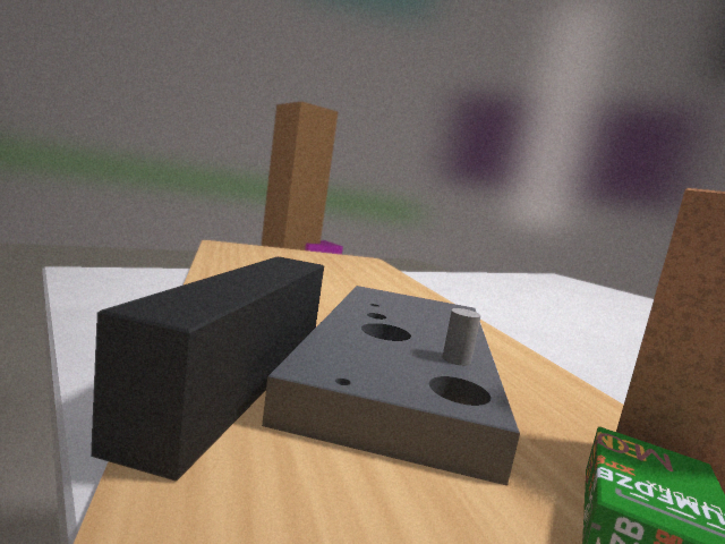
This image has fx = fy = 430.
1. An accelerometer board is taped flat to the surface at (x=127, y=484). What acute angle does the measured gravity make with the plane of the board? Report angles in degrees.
90 degrees.
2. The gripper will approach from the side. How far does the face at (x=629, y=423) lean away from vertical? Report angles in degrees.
0 degrees.
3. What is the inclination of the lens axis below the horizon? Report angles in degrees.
10 degrees.
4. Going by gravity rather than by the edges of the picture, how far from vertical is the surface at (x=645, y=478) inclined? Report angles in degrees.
90 degrees.
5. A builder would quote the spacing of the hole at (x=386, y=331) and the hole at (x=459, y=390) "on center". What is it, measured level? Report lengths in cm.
7.0 centimetres.
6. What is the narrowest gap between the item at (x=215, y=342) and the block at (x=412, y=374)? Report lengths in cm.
0.8 centimetres.
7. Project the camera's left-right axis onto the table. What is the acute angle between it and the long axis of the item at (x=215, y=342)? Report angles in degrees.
79 degrees.
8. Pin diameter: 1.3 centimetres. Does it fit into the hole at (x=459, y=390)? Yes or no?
Yes.
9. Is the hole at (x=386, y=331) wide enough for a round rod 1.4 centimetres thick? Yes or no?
Yes.
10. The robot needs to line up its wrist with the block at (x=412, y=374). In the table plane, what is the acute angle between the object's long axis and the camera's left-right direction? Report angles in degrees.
80 degrees.
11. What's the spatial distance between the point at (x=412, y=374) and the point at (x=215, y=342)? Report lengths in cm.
8.9 centimetres.
